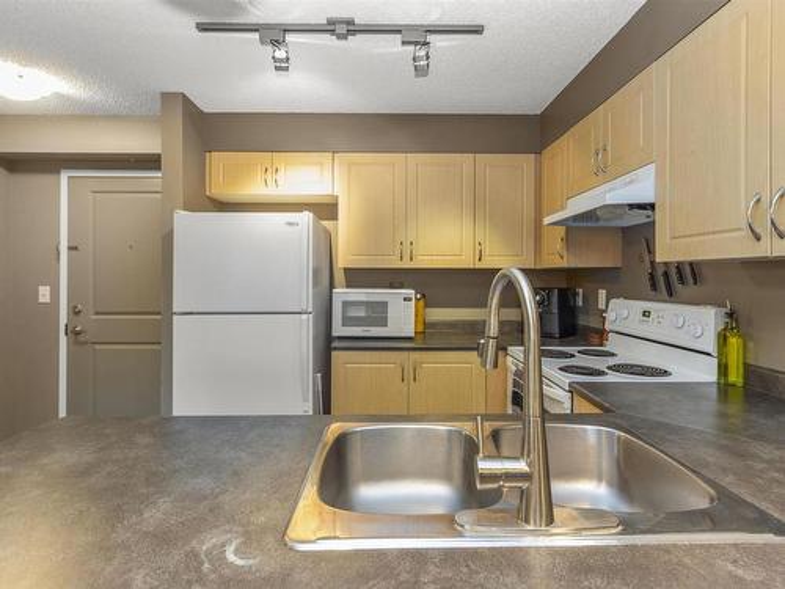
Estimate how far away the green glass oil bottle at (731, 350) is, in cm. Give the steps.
Opposite edges: (729, 304), (729, 386)
True size ≈ 29.6 cm
Size in pixels = 386 - 304 = 82 px
Focal length ≈ 450 px
Distance from the camera = focal length × true size / size in pixels = 450 × 29.6 / 82 = 162.4 cm
